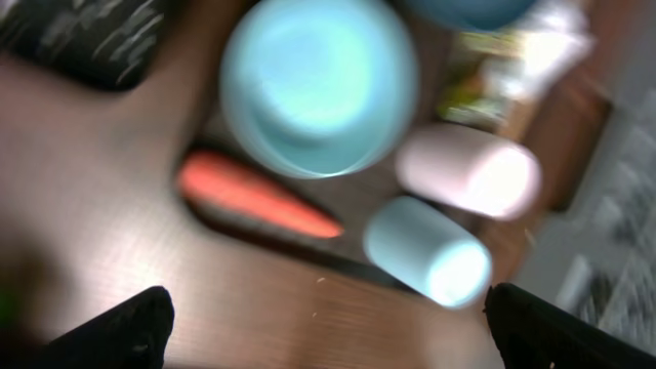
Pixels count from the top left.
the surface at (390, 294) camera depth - 0.341 meters
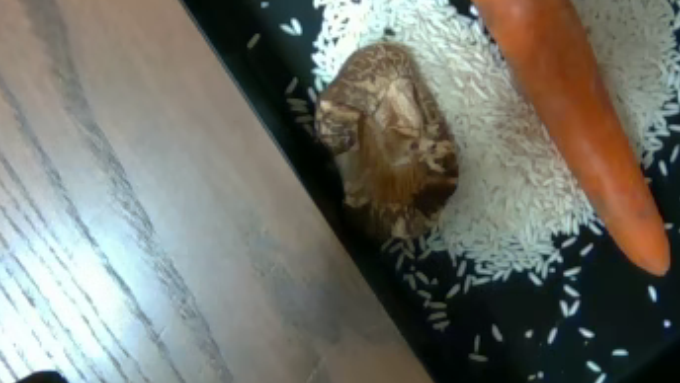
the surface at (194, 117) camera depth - 0.229 meters
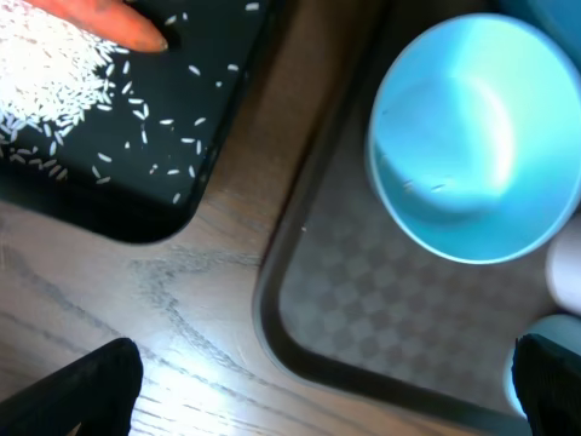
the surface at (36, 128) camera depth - 0.204 meters
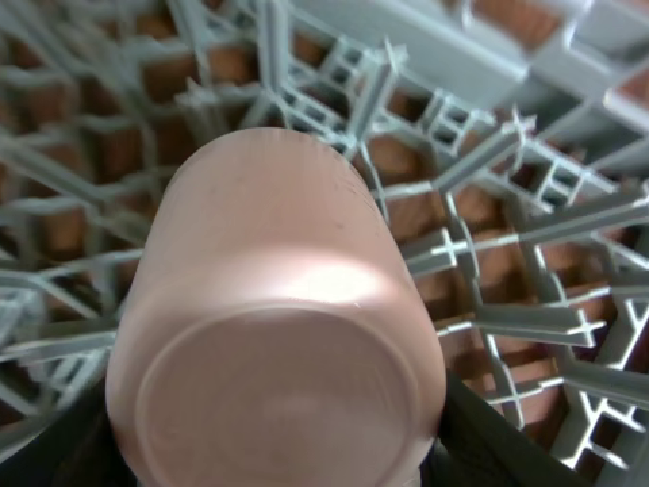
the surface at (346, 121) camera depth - 0.238 meters
